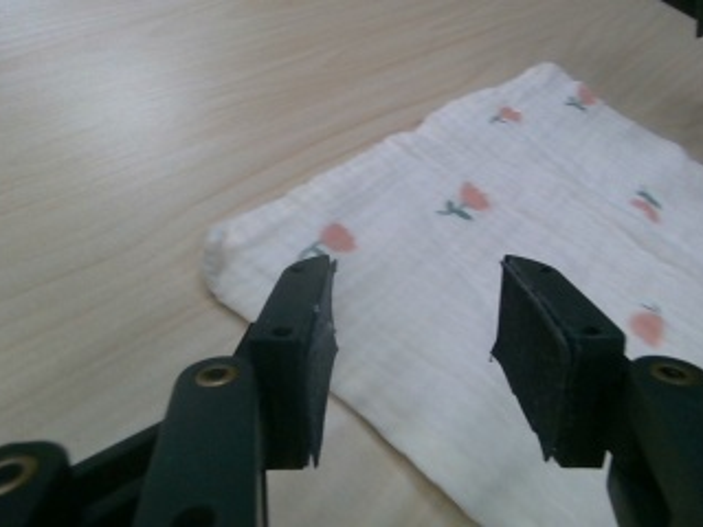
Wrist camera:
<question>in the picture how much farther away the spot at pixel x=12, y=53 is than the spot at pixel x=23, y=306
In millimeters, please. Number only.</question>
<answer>73</answer>
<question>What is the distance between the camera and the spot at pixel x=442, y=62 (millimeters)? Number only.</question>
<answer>307</answer>
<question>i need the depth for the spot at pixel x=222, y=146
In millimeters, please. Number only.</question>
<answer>226</answer>
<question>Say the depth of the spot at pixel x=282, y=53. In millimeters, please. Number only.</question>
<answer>280</answer>
